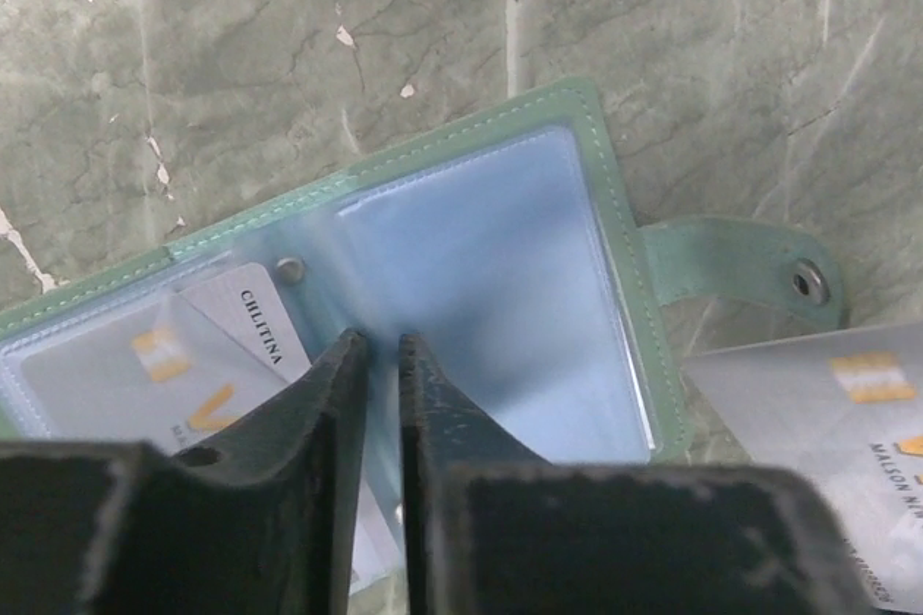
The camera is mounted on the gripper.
1. What distance along the pointing axis separates the jaws from the sage-green card holder at 468,242 (inches)?
0.6 inches
2. How far across, left or right, is the sage-green card holder at 468,242 from the jaws (inches)?
0.8 inches to the right
